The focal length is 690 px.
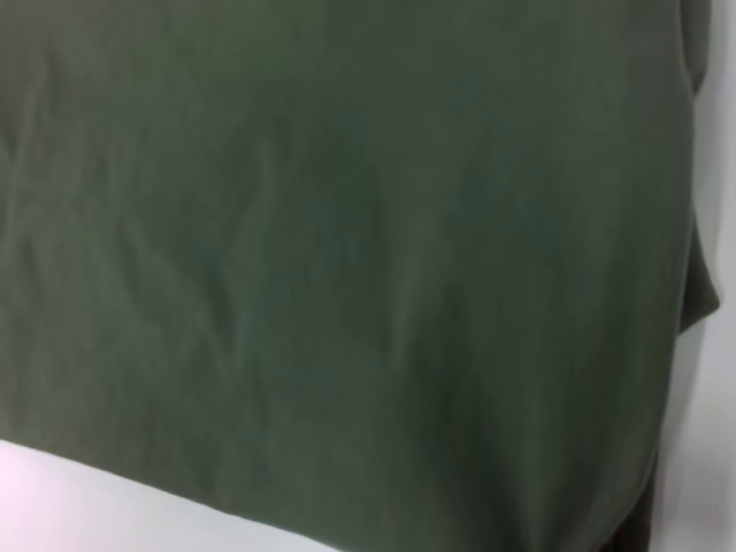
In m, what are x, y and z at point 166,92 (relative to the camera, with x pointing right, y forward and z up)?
(-0.085, 0.288, 0.077)

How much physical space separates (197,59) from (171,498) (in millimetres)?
180

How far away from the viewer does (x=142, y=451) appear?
29.5cm

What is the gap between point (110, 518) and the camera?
1.020 feet

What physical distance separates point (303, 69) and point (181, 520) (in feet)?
0.61

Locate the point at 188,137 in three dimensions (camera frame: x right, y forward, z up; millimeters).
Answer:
(-76, 285, 58)

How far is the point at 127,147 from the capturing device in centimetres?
29.8

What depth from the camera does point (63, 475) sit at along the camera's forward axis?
0.33 metres

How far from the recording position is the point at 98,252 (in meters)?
0.30

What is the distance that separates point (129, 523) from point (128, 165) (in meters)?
0.15

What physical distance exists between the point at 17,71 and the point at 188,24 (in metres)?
0.10

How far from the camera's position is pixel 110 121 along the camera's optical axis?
30.1cm

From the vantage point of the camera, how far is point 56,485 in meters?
0.33

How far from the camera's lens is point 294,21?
258 millimetres

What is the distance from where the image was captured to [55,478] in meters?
0.33

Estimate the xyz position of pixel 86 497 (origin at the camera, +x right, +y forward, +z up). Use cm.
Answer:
(-13.0, 31.9, -9.9)
